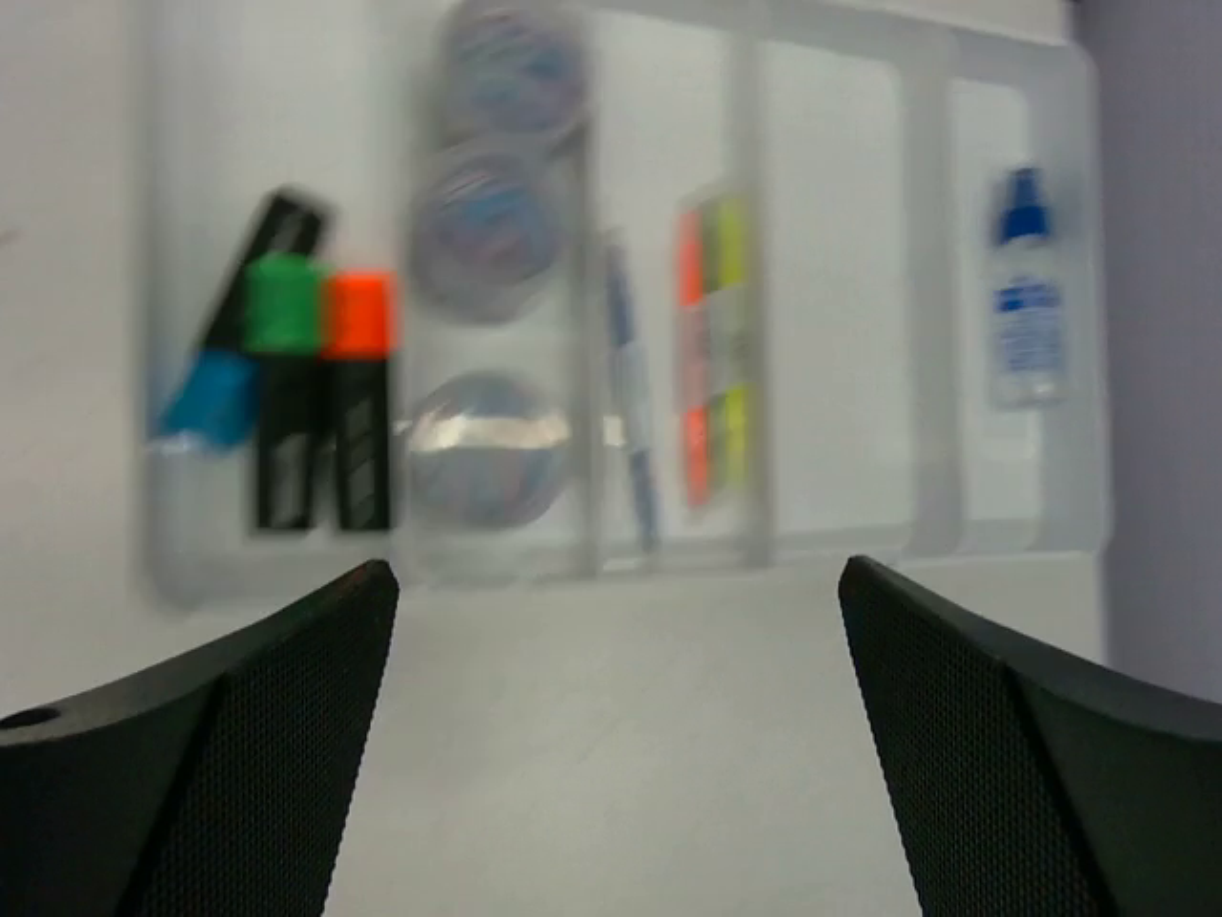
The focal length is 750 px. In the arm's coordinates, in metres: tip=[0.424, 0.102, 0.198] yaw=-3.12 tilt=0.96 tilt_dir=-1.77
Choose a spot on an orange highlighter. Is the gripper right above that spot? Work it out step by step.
Orange highlighter: at (694, 323)
Going straight down, the gripper lands at: (496, 533)
Gap right in the image ≈ 0.091 m
Gap up in the image ≈ 0.098 m
Image right, in the arm's axes = (cos(yaw), sin(yaw)) = (cos(-3.12), sin(-3.12)) = (-1.000, -0.022)
Image up, in the arm's axes = (-sin(yaw), cos(yaw)) = (0.022, -1.000)
Move = gap right * image right + gap up * image up = 0.091 * (-1.000, -0.022) + 0.098 * (0.022, -1.000) = (-0.089, -0.100) m
New position = tip + move = (0.424, 0.102) + (-0.089, -0.100) = (0.335, 0.002) m
Length of the move = sqrt((-0.089)^2 + (-0.100)^2) = 0.134 m
Lined up (within 0.02 m)? 0.134 >= 0.02, so no
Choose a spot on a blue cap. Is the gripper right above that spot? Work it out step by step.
Blue cap: at (1024, 218)
Going straight down, the gripper lands at: (496, 533)
Gap right in the image ≈ 0.281 m
Gap up in the image ≈ 0.169 m
Image right, in the arm's axes = (cos(yaw), sin(yaw)) = (cos(-3.12), sin(-3.12)) = (-1.000, -0.022)
Image up, in the arm's axes = (-sin(yaw), cos(yaw)) = (0.022, -1.000)
Move = gap right * image right + gap up * image up = 0.281 * (-1.000, -0.022) + 0.169 * (0.022, -1.000) = (-0.277, -0.175) m
New position = tip + move = (0.424, 0.102) + (-0.277, -0.175) = (0.147, -0.073) m
Length of the move = sqrt((-0.277)^2 + (-0.175)^2) = 0.328 m
Lined up (within 0.02 m)? 0.328 >= 0.02, so no
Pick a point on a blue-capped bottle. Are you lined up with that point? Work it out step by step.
Blue-capped bottle: at (1028, 323)
Going straight down, the gripper lands at: (496, 533)
Gap right in the image ≈ 0.286 m
Gap up in the image ≈ 0.113 m
Image right, in the arm's axes = (cos(yaw), sin(yaw)) = (cos(-3.12), sin(-3.12)) = (-1.000, -0.022)
Image up, in the arm's axes = (-sin(yaw), cos(yaw)) = (0.022, -1.000)
Move = gap right * image right + gap up * image up = 0.286 * (-1.000, -0.022) + 0.113 * (0.022, -1.000) = (-0.284, -0.119) m
New position = tip + move = (0.424, 0.102) + (-0.284, -0.119) = (0.140, -0.017) m
Length of the move = sqrt((-0.284)^2 + (-0.119)^2) = 0.308 m
Lined up (within 0.02 m)? 0.308 >= 0.02, so no
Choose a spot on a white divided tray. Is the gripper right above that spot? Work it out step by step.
White divided tray: at (867, 132)
Going straight down, the gripper lands at: (496, 533)
Gap right in the image ≈ 0.193 m
Gap up in the image ≈ 0.210 m
Image right, in the arm's axes = (cos(yaw), sin(yaw)) = (cos(-3.12), sin(-3.12)) = (-1.000, -0.022)
Image up, in the arm's axes = (-sin(yaw), cos(yaw)) = (0.022, -1.000)
Move = gap right * image right + gap up * image up = 0.193 * (-1.000, -0.022) + 0.210 * (0.022, -1.000) = (-0.188, -0.214) m
New position = tip + move = (0.424, 0.102) + (-0.188, -0.214) = (0.236, -0.112) m
Length of the move = sqrt((-0.188)^2 + (-0.214)^2) = 0.285 m
Lined up (within 0.02 m)? 0.285 >= 0.02, so no
